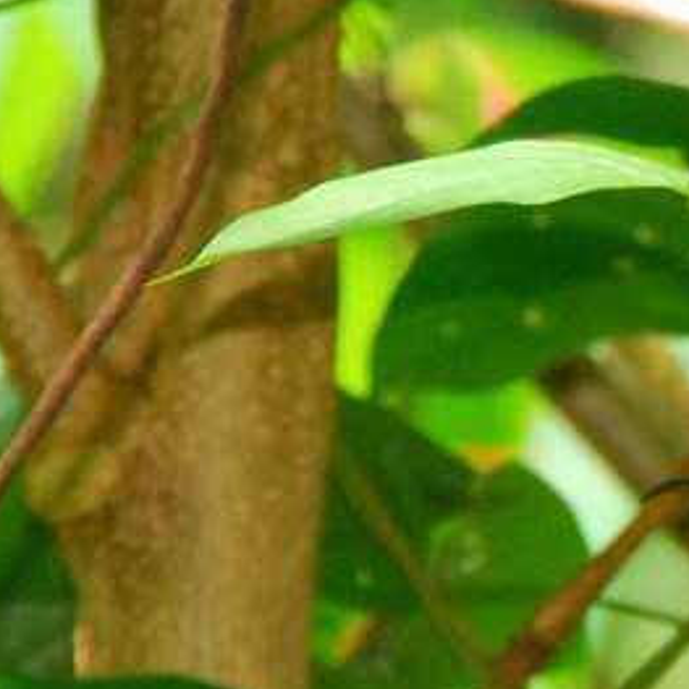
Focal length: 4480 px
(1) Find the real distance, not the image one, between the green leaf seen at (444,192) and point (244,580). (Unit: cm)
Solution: Roughly 22.9 centimeters in a straight line.
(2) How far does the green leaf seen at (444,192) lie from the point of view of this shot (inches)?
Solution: Roughly 22.6 inches.
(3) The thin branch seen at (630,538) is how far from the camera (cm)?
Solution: About 81.4 centimeters.
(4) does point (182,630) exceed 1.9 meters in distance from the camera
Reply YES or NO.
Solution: NO
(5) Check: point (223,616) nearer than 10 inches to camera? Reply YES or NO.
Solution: NO
